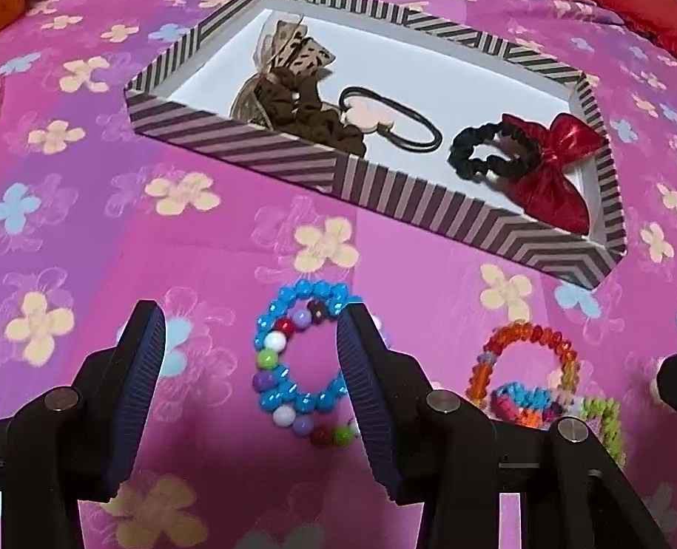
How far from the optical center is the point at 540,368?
22.8 centimetres

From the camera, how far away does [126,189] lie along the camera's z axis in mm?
253

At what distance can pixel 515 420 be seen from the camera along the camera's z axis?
19.8 centimetres

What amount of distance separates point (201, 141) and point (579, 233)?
257 mm

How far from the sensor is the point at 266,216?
258mm

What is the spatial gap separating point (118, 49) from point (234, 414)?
34.1 cm

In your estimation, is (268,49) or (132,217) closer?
(132,217)

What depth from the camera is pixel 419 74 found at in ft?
1.199

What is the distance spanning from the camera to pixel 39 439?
6.2cm

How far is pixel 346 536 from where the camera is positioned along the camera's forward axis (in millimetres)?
170

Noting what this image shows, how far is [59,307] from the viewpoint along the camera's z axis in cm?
20.2

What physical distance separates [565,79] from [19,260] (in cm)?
46.4

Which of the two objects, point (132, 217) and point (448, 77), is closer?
point (132, 217)

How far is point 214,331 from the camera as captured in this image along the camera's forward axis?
213 mm

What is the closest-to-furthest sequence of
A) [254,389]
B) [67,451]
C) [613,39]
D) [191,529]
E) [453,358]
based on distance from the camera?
1. [67,451]
2. [191,529]
3. [254,389]
4. [453,358]
5. [613,39]

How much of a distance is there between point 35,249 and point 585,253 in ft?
1.034

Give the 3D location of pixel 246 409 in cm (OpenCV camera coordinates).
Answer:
(-3.9, 6.1, 19.5)

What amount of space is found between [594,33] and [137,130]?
0.650 metres

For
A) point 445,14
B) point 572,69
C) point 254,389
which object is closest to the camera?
point 254,389

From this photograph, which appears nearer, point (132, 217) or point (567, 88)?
point (132, 217)

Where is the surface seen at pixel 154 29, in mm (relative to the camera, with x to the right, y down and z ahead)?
(-173, -237, 369)

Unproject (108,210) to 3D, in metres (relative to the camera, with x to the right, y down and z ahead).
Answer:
(-0.134, -0.035, 0.242)

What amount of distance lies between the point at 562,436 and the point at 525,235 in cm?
18.4
